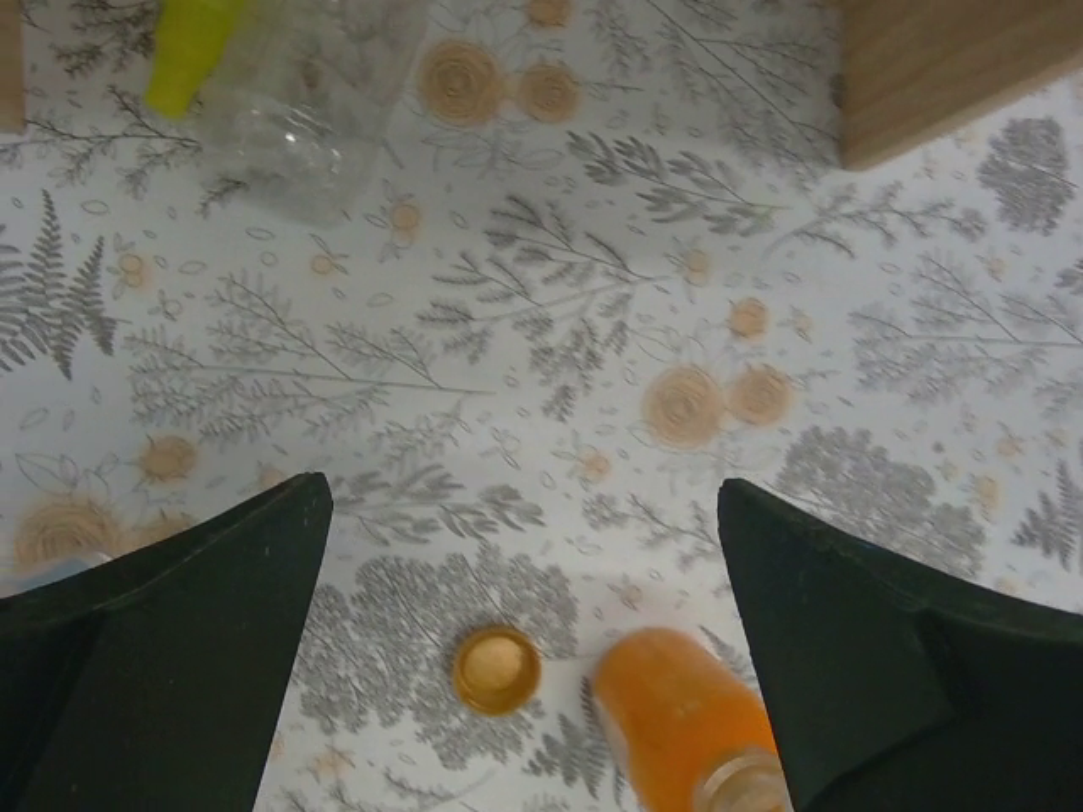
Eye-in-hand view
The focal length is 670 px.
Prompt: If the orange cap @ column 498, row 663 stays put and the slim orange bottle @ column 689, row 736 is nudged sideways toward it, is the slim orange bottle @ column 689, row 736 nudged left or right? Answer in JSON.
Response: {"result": "left"}

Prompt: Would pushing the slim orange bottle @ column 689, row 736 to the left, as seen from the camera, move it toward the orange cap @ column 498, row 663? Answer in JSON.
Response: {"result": "yes"}

